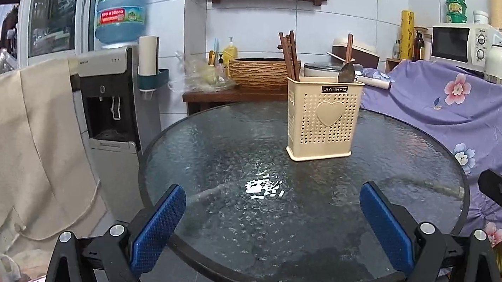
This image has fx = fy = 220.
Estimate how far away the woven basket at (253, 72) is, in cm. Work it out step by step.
Physical size ~ 14.2 cm
Edge pixels: (258, 58), (258, 87)
Size in the image = 87 - 58 = 29 px
Depth = focal length * physical size / size in the image = 220 * 14.2 / 29 = 107.7 cm
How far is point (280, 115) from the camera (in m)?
0.708
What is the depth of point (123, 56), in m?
0.682
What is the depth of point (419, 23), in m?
1.182
